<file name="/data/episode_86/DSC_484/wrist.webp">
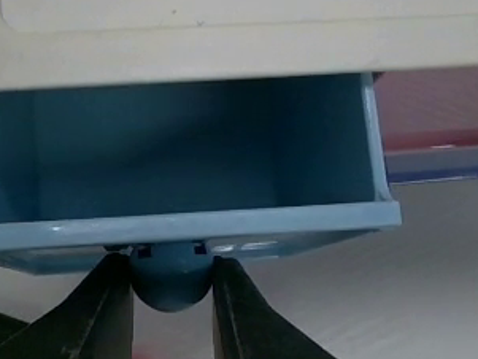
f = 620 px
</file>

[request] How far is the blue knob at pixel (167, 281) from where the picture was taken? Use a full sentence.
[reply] The estimated depth of the blue knob at pixel (167, 281) from the camera is 135 mm.
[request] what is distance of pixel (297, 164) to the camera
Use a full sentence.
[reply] The camera sees pixel (297, 164) at a depth of 154 mm.
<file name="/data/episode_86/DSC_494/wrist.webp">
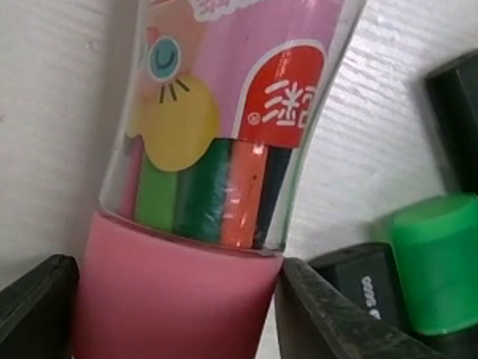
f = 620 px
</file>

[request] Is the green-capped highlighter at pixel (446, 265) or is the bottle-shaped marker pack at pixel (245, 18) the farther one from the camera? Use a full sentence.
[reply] Looking at the green-capped highlighter at pixel (446, 265) and the bottle-shaped marker pack at pixel (245, 18), the one further back is the green-capped highlighter.
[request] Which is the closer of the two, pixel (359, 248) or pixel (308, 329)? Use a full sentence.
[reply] Of pixel (359, 248) and pixel (308, 329), the camera is closer to pixel (308, 329).
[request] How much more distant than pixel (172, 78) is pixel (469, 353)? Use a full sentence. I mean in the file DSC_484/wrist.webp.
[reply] The depth of pixel (469, 353) exceeds that of pixel (172, 78) by 162 mm.
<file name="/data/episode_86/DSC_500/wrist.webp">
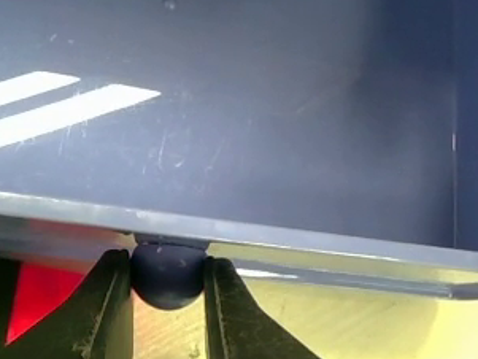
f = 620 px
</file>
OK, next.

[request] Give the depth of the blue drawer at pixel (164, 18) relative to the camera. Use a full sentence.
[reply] The blue drawer at pixel (164, 18) lies at roughly 200 mm from the camera.
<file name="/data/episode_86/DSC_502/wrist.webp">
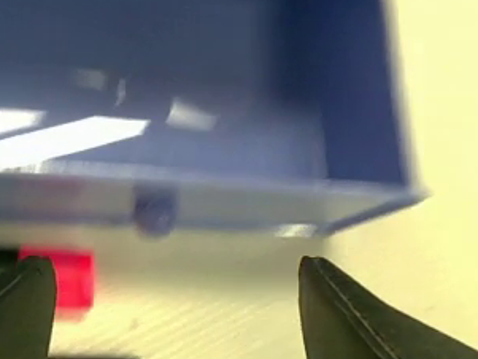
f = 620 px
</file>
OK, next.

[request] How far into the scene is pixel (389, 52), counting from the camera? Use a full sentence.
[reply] Looking through the camera, pixel (389, 52) is about 305 mm away.
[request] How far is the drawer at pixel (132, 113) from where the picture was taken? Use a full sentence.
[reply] The drawer at pixel (132, 113) has a depth from the camera of 312 mm.
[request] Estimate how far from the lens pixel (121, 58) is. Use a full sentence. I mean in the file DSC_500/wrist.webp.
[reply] In camera coordinates, pixel (121, 58) has a depth of 192 mm.
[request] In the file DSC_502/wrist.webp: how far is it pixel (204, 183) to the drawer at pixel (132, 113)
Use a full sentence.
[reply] The direct distance between pixel (204, 183) and the drawer at pixel (132, 113) works out to 91 mm.
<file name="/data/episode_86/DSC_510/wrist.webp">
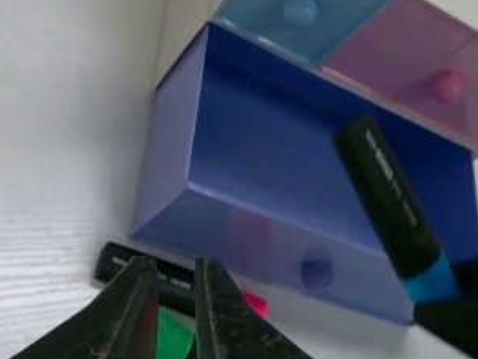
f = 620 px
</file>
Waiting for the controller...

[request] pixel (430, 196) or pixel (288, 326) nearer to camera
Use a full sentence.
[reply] Between pixel (430, 196) and pixel (288, 326), the one that comes first in depth is pixel (288, 326).
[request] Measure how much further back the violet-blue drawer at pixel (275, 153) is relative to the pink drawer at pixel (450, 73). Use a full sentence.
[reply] The difference in camera distance, the violet-blue drawer at pixel (275, 153) minus the pink drawer at pixel (450, 73), is 67 mm.
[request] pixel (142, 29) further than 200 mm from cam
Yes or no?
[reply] Yes
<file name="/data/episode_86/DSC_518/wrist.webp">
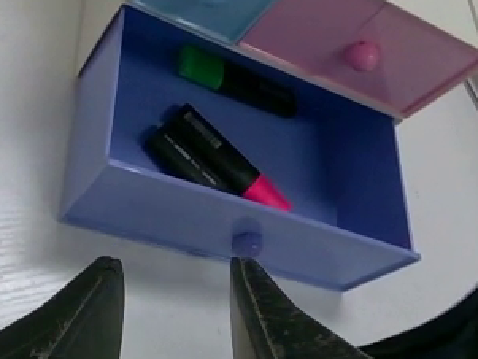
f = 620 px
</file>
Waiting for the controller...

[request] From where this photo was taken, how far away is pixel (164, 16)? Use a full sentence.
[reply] Measured from the camera, pixel (164, 16) is 371 mm away.
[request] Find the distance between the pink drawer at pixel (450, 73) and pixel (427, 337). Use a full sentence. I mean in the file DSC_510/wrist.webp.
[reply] The 3D distance between the pink drawer at pixel (450, 73) and pixel (427, 337) comes to 197 mm.
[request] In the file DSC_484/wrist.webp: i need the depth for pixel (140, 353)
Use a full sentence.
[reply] Along the camera's viewing axis, pixel (140, 353) is 248 mm out.
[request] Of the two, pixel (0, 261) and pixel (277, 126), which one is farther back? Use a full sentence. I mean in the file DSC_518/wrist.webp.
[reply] Measured from the camera, the farther of pixel (0, 261) and pixel (277, 126) is pixel (277, 126).
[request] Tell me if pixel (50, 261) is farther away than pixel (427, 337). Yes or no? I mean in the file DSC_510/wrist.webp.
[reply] No
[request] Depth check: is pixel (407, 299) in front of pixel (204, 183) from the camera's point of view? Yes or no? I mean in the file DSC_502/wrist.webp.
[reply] No
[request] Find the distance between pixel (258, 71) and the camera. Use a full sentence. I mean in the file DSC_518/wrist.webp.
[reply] The camera is separated from pixel (258, 71) by 494 mm.
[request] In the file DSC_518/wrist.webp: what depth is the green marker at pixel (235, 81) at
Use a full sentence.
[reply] The distance between the lens and the green marker at pixel (235, 81) is 480 mm.
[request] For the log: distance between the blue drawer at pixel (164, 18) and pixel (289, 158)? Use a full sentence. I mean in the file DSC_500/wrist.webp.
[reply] A string stretched from the blue drawer at pixel (164, 18) to pixel (289, 158) would measure 61 mm.
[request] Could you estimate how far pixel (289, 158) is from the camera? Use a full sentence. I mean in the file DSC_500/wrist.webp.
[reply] Along the camera's viewing axis, pixel (289, 158) is 207 mm out.
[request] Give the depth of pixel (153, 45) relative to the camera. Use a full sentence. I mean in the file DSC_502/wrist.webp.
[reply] Pixel (153, 45) is at a depth of 329 mm.
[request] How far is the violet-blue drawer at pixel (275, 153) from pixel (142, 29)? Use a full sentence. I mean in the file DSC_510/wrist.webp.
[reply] The distance from the violet-blue drawer at pixel (275, 153) to pixel (142, 29) is 131 mm.
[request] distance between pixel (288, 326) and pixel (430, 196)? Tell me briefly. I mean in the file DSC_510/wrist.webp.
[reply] Straight-line distance, pixel (288, 326) to pixel (430, 196): 161 mm.
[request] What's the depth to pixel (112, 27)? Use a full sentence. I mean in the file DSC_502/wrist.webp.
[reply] Pixel (112, 27) has a depth from the camera of 321 mm.
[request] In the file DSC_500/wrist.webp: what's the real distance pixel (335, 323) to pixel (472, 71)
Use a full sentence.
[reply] The direct distance between pixel (335, 323) and pixel (472, 71) works out to 102 mm.
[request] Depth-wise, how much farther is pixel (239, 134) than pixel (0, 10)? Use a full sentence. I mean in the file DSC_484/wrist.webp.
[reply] From the camera, pixel (239, 134) is more distant than pixel (0, 10) by 72 mm.
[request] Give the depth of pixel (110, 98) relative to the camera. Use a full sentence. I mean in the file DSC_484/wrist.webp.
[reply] From the lens, pixel (110, 98) is about 172 mm away.
